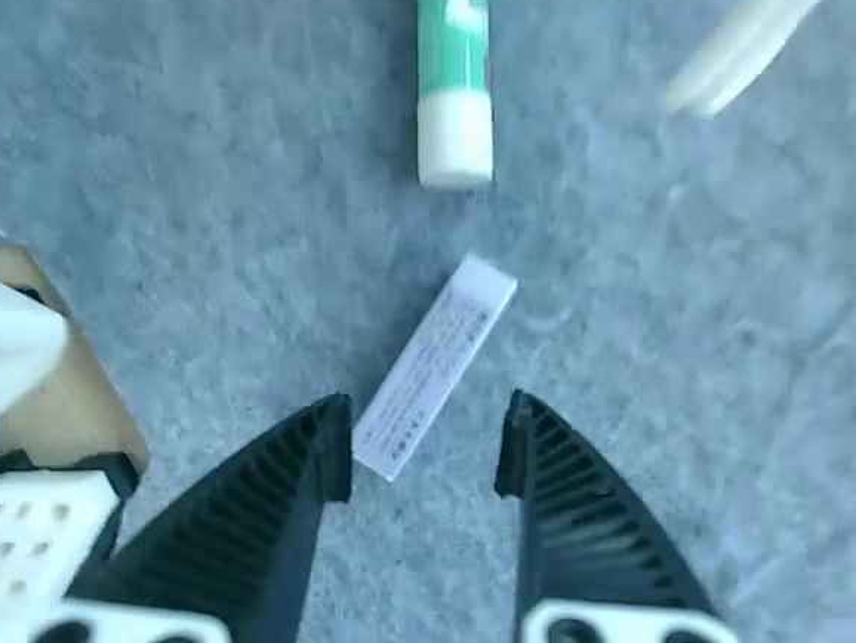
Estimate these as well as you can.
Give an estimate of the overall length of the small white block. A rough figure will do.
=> The object referred to as the small white block is roughly 0.06 m long.
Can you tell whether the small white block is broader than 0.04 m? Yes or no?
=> no
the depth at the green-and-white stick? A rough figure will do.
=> In camera coordinates, the green-and-white stick has a depth of 0.18 m.
